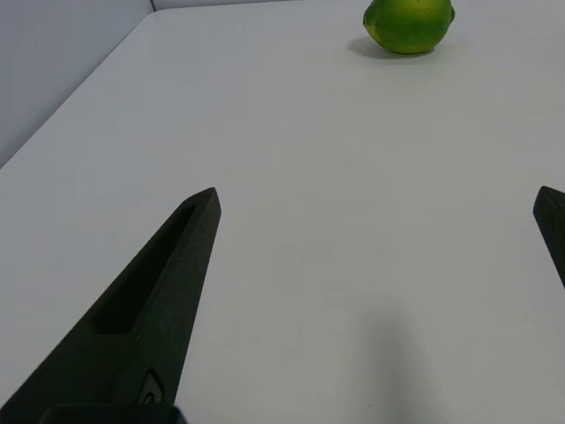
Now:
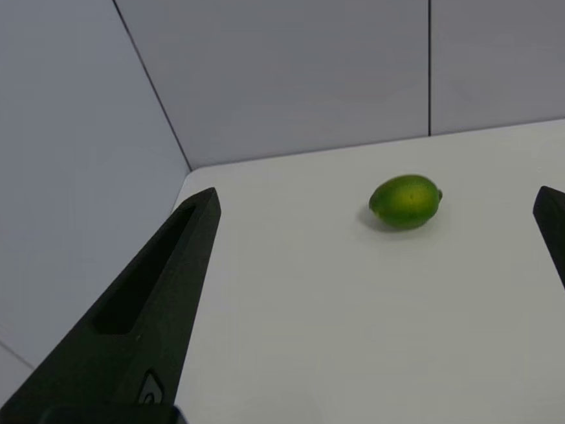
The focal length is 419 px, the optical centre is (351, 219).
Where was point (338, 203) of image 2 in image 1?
[325, 38]
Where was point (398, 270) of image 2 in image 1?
[392, 89]
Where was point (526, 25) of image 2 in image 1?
out of view
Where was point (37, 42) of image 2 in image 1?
out of view
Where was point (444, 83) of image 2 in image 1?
out of view
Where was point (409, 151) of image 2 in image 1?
hidden
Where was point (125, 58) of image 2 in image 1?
out of view
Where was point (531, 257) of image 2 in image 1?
[562, 83]
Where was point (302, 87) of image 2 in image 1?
out of view
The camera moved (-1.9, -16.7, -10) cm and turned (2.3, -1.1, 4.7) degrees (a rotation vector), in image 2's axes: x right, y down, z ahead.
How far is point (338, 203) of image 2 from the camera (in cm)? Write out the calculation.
In image 1: (325, 38)
Lens distortion: small
Corrected for the turn = (325, 38) rotated by (-2.3, 1.1, -4.7) degrees = (320, 60)
Shift in y = 60 - 203 = -143 px
Pixels from centre = 60 - 219 = -159 px
Depth = (focal length * move down - pixels from centre * move ahead) / shift = (419 * (-16.7) - (-159) * (-10)) / (-143) = (-6997.3 - 1590) / (-143) = -8587.3 / (-143) = 60.1 cm
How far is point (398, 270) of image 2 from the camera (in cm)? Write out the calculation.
In image 1: (392, 89)
Lens distortion: small
Corrected for the turn = (392, 89) rotated by (-2.3, 1.1, -4.7) degrees = (390, 104)
Shift in y = 104 - 270 = -166 px
Pixels from centre = 104 - 219 = -115 px
Depth = (focal length * move down - pixels from centre * move ahead) / shift = (419 * (-16.7) - (-115) * (-10)) / (-166) = (-6997.3 - 1150) / (-166) = -8147.3 / (-166) = 49.1 cm
